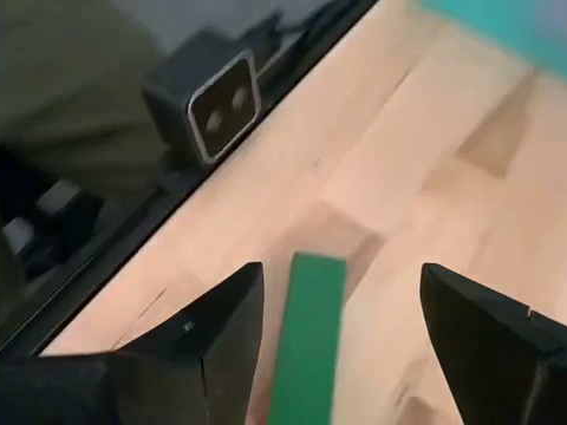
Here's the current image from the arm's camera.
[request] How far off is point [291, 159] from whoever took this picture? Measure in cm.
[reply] 21.1 centimeters
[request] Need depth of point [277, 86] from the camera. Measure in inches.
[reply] 9.1 inches
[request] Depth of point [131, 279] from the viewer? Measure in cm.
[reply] 18.1 centimeters
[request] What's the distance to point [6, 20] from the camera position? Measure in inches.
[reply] 16.1 inches
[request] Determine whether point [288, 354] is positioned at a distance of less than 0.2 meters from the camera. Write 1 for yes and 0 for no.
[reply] 1
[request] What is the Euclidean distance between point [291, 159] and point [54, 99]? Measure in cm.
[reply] 30.8 centimeters
